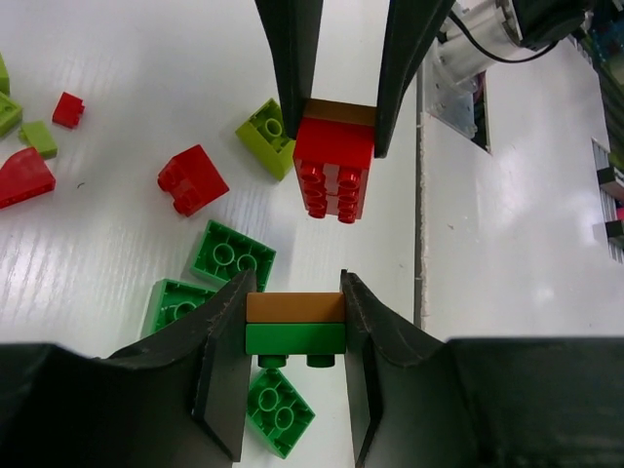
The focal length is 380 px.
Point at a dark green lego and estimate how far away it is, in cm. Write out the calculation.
Position in the image: (278, 411)
Endpoints: (257, 428), (299, 394)
Size in the image = sqrt((299 - 257)**2 + (428 - 394)**2) = 54 px
True size ~ 3.2 cm
Distance = focal length * true size / size in the image = 380 * 3.2 / 54 = 22.5 cm
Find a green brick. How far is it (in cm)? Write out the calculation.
Position in the image: (226, 253)
Endpoints: (198, 246), (268, 274)
Size in the image = sqrt((268 - 198)**2 + (274 - 246)**2) = 75 px
True size ~ 4.6 cm
Distance = focal length * true size / size in the image = 380 * 4.6 / 75 = 23.3 cm
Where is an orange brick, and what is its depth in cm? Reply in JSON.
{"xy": [267, 307], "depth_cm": 12.0}
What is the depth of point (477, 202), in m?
0.434
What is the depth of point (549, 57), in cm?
69.1
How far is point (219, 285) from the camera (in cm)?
23.5
